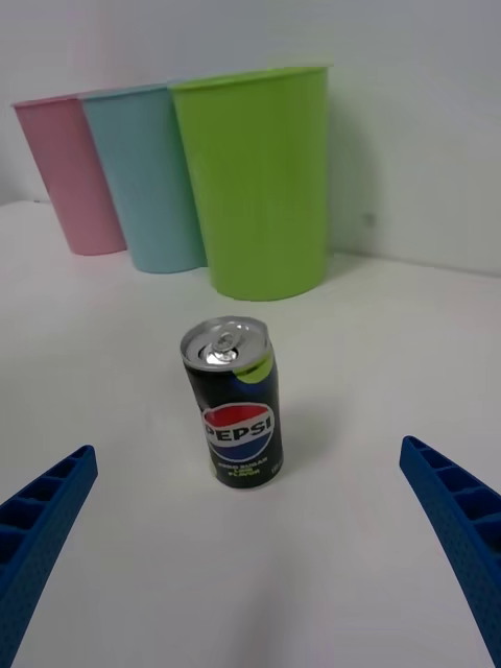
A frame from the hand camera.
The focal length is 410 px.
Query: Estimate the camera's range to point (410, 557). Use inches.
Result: Approximately 8.6 inches.
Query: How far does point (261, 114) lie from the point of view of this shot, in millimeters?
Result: 363 millimeters from the camera.
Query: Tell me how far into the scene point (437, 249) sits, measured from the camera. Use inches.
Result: That's 19.0 inches.
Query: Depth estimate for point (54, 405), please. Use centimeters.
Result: 35.8 centimeters from the camera.
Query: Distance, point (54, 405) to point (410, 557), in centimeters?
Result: 29.8 centimeters
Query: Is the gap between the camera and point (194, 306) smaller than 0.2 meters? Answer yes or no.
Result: no
